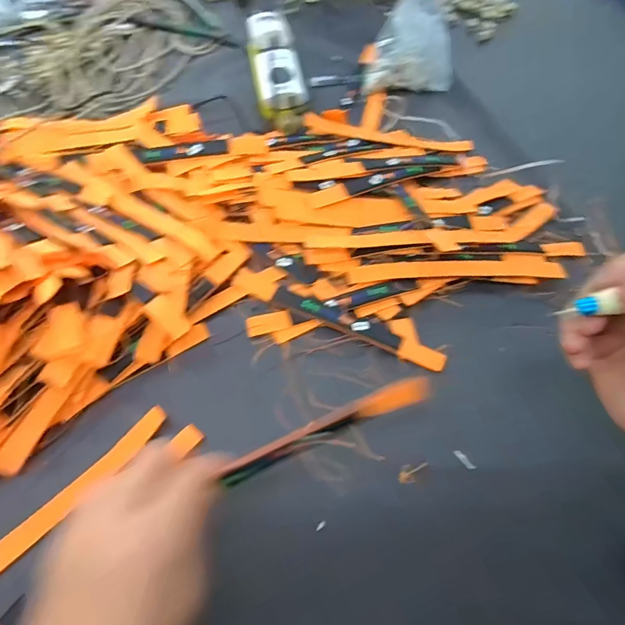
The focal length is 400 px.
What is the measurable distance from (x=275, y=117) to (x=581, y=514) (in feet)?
1.766

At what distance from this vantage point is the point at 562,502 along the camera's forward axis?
0.967 feet

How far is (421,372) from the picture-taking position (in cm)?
36.8

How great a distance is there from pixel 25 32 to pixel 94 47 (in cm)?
14.0

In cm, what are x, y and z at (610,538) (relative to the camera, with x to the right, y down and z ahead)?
(20.6, 15.6, 27.5)

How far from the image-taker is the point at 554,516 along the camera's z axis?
0.965 feet

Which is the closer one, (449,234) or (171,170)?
(449,234)

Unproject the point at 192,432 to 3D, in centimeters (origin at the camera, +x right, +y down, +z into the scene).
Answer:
(-10.3, 10.3, 34.2)

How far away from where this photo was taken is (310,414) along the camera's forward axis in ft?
1.149

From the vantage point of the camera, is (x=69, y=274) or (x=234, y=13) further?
(x=234, y=13)

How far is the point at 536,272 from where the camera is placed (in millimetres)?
420

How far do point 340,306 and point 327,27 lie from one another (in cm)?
56.2

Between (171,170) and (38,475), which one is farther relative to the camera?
(171,170)

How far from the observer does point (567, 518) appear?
0.952 feet

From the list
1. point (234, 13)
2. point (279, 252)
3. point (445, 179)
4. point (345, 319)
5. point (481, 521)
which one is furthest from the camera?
point (234, 13)

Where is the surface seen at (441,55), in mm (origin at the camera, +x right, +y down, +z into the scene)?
(184, -368, 569)

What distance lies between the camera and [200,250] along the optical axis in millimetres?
424

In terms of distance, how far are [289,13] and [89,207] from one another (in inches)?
20.07

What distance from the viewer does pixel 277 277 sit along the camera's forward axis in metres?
0.424

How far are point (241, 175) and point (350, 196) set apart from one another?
0.422ft

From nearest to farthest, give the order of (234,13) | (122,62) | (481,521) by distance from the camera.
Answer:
(481,521), (122,62), (234,13)

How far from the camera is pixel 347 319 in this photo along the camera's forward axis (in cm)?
38.9

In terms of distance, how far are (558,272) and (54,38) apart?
82.0cm
